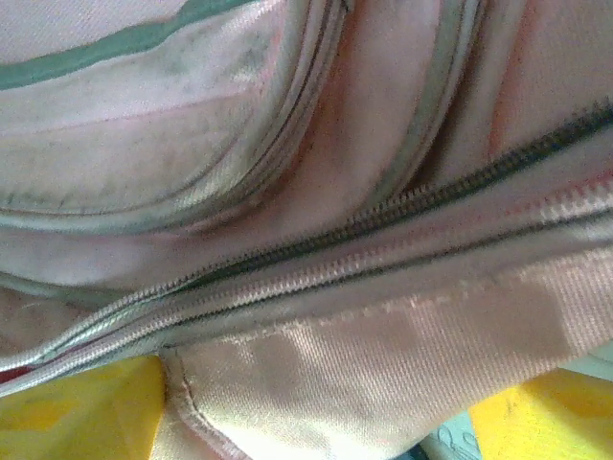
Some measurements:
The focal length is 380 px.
### Check: the point at [294, 371] nearer than 5 cm to camera? (yes/no)
No

### Estimate the camera's range to the point at [45, 423].
6.4 cm from the camera.

### Depth of the point at [408, 391] from the viewer?
Maybe 8.4 cm.

### Let me know the depth of the point at [542, 331].
Estimated at 7.2 cm.

### The point at [41, 59] and the point at [568, 332]: which one is nearer to the camera?
Should be the point at [568, 332].

